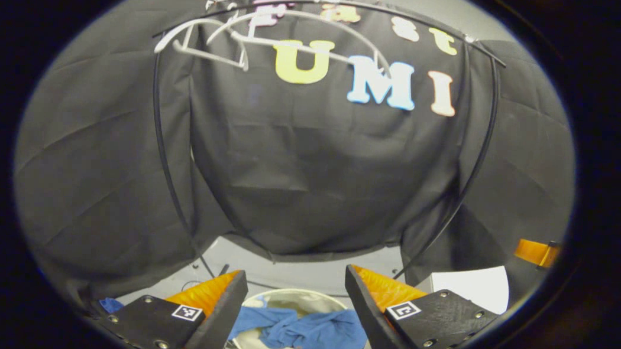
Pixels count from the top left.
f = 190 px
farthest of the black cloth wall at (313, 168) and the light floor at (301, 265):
the light floor
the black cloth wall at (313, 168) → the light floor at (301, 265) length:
77 cm
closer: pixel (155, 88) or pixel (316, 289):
pixel (155, 88)
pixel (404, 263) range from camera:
117 cm
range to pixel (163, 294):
69 cm
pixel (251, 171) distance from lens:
98 cm
